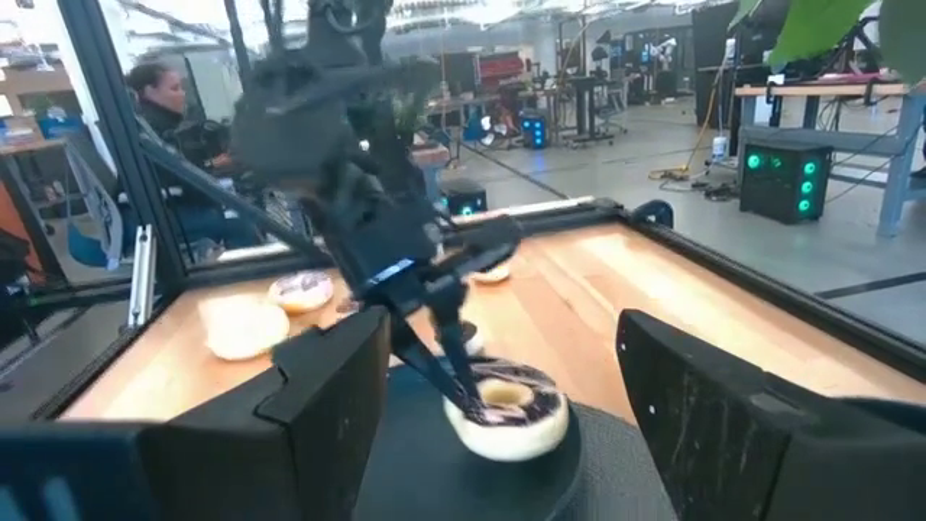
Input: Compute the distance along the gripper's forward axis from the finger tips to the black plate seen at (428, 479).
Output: 14.7 centimeters
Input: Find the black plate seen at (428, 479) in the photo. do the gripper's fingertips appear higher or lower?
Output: higher
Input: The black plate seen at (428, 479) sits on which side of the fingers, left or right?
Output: left
